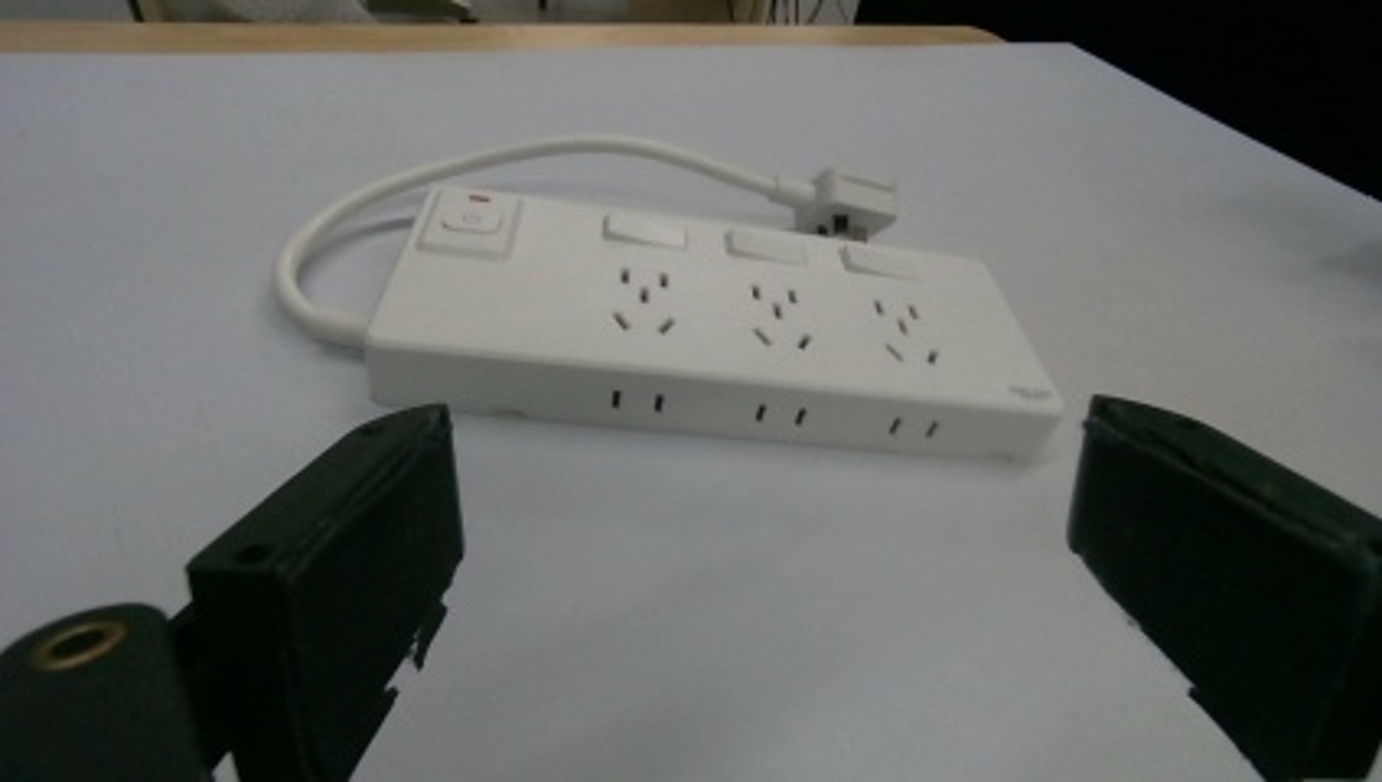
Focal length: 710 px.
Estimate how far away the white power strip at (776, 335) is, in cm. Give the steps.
Physical size ≈ 21.2 cm
Edges: (384, 291), (1042, 366)
Apparent size = √((1042 − 384)² + (366 − 291)²) = 662 px
Depth = focal length × physical size / apparent size = 710 × 21.2 / 662 = 22.7 cm
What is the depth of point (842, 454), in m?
0.226
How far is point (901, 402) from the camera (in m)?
0.218
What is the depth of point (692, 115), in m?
0.389
